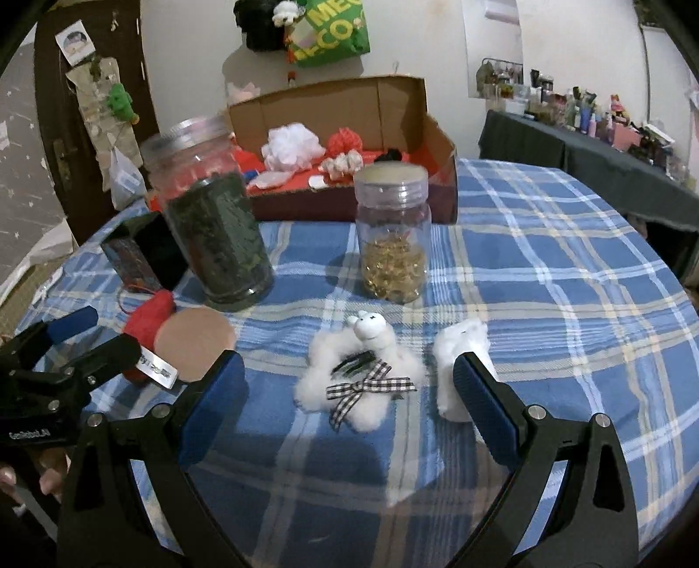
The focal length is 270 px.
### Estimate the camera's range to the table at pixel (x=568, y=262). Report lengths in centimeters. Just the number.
17.1

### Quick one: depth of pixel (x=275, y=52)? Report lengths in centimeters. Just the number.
92.0

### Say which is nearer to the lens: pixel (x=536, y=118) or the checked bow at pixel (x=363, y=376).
checked bow at pixel (x=363, y=376)

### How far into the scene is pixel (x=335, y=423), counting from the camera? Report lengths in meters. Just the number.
0.111

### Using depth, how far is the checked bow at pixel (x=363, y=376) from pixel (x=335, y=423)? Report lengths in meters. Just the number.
0.026

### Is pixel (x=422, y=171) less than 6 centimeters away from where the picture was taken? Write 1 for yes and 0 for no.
0

